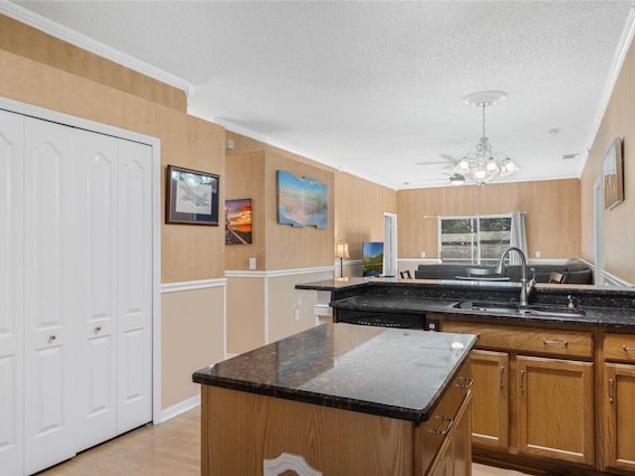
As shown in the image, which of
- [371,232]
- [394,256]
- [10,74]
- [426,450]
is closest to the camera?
[426,450]

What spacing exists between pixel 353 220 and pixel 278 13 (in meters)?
5.89

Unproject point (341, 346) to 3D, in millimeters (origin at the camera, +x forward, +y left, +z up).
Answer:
(1696, -92, -417)

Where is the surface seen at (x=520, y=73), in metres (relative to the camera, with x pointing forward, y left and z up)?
(3.75, -1.71, 1.39)

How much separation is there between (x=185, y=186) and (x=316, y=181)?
2.67 m

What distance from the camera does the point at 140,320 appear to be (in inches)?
126

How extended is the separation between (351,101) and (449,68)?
3.62 ft

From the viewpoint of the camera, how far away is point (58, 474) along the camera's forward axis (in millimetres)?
2557

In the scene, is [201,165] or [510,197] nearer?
[201,165]

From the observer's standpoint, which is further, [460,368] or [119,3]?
[119,3]

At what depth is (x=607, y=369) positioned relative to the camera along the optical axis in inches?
91.0

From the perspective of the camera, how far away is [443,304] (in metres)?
2.97

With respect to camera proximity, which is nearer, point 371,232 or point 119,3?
point 119,3

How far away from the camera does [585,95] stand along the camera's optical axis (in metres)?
4.35

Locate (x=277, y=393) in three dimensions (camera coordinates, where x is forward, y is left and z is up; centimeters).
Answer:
(121, 11, -43)

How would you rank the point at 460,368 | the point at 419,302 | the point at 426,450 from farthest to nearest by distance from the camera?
the point at 419,302 → the point at 460,368 → the point at 426,450

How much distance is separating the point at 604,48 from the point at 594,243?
340 cm

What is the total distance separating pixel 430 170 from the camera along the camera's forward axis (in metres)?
8.64

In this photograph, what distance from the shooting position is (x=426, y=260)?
36.0 ft

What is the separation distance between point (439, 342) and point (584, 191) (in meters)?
7.50

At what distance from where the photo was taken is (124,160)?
3.09 metres

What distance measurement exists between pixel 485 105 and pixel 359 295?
2.52 m

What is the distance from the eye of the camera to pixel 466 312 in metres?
2.63
